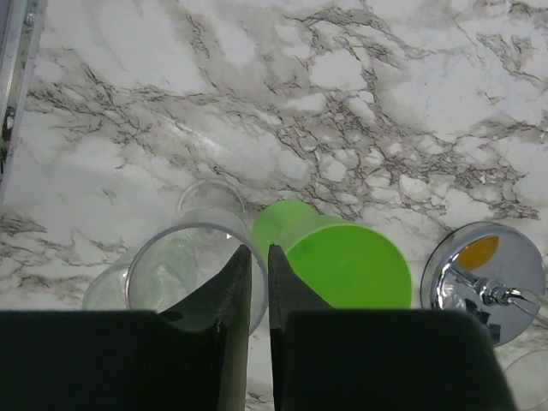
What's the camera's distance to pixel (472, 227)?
36.7 centimeters

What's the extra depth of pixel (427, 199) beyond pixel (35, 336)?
33.0 centimeters

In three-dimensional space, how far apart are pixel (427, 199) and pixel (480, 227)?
6.7 centimeters

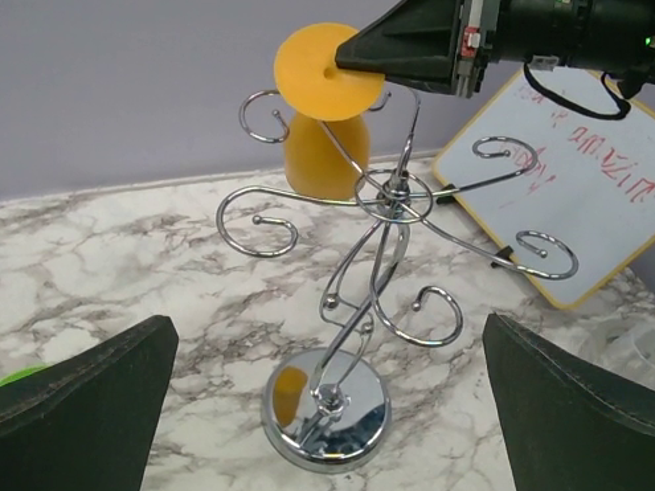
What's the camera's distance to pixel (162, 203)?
77.7 centimeters

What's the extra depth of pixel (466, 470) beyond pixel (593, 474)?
47.9 centimeters

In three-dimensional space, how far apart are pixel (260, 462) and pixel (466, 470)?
22.7 centimeters

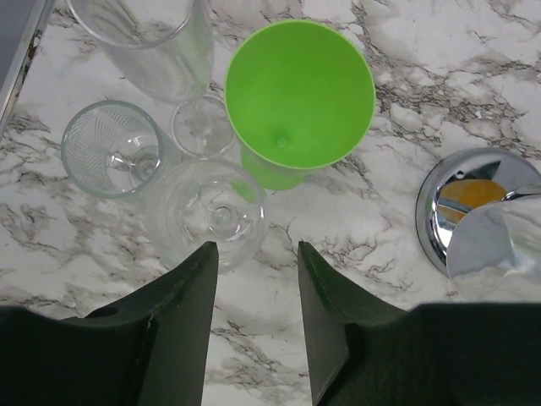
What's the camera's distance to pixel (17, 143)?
32.6 centimeters

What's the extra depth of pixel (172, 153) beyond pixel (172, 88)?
14.7 centimeters

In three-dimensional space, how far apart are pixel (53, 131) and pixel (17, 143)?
3.7 centimeters

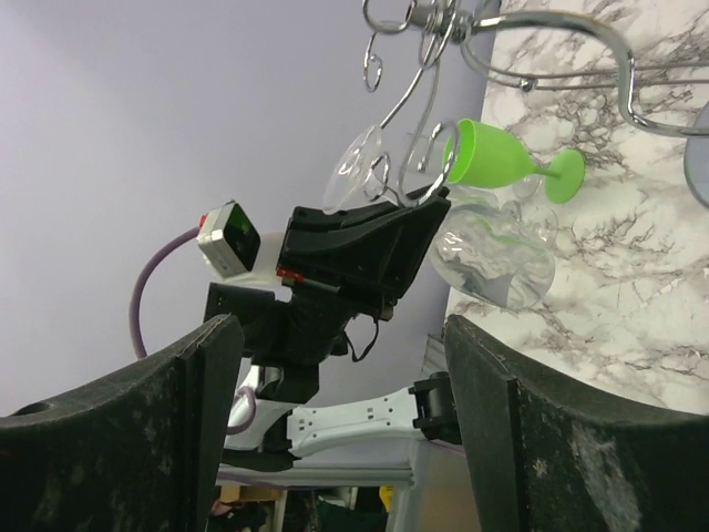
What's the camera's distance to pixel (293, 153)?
81.0 centimeters

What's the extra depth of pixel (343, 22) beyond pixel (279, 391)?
36.3 centimeters

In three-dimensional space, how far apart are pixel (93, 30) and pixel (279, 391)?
68.2 centimeters

